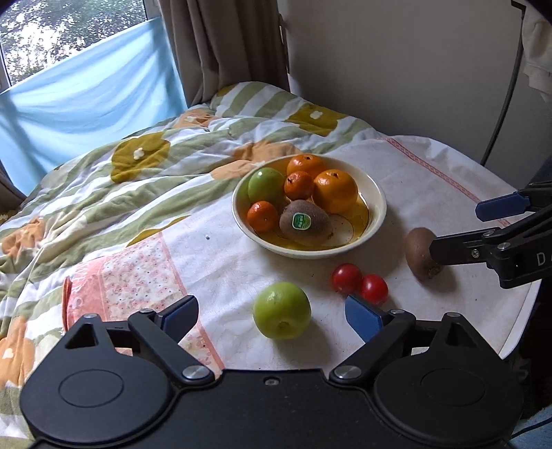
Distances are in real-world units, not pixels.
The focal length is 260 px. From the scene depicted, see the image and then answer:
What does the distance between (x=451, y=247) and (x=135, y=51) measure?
155.2 centimetres

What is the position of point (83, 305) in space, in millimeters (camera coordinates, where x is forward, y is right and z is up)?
(275, -258, -90)

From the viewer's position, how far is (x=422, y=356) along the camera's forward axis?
0.062m

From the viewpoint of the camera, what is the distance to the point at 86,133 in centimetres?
105.8

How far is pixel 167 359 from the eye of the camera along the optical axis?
6.7 centimetres

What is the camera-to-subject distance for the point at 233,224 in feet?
1.152

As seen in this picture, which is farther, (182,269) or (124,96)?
(124,96)

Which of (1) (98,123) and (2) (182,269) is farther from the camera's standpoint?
(1) (98,123)

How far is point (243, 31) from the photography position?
102.1cm

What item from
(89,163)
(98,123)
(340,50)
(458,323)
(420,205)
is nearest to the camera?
(458,323)

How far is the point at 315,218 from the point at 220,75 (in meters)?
1.128

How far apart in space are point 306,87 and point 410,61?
26.93 inches

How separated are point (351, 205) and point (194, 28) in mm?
1144

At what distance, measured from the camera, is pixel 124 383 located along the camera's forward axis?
0.166 feet

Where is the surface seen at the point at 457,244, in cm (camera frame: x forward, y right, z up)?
(12.5, 11.1, -0.2)

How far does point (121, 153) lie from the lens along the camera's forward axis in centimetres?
84.2

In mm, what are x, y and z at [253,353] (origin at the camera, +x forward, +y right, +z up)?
(233, -18, -110)

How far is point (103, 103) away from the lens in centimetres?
103.3

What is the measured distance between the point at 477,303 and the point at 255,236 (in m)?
0.282

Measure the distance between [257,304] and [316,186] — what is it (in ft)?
0.553

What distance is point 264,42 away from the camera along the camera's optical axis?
3.717ft

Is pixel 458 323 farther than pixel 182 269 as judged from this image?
No

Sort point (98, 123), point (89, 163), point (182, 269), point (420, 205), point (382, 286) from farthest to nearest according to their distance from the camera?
point (98, 123) → point (89, 163) → point (420, 205) → point (182, 269) → point (382, 286)
